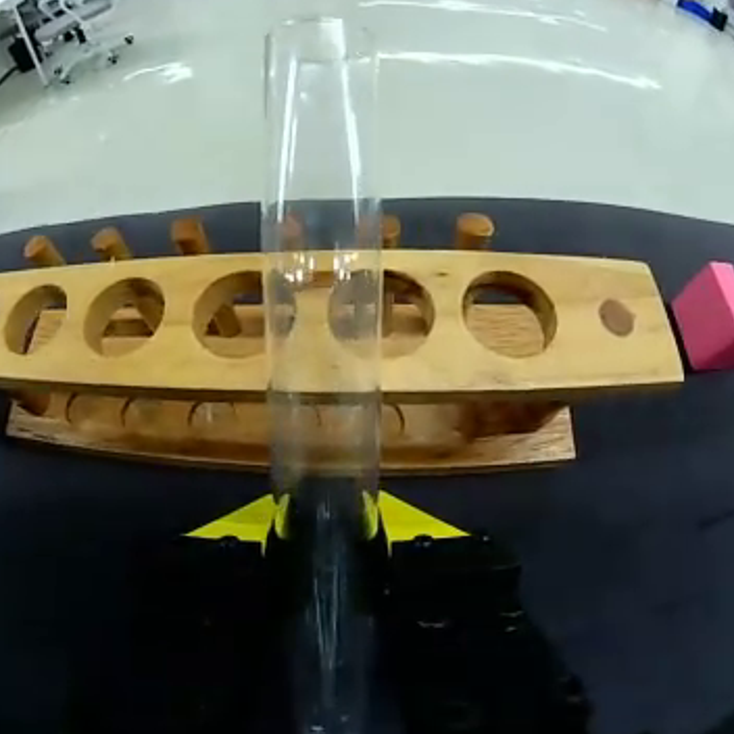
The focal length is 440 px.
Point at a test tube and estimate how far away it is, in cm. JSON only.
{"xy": [322, 205], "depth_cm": 8.1}
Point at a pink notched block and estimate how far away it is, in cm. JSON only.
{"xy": [716, 326], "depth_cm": 15.1}
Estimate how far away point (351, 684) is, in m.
0.077
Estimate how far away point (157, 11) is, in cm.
246.3
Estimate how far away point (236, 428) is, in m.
0.154
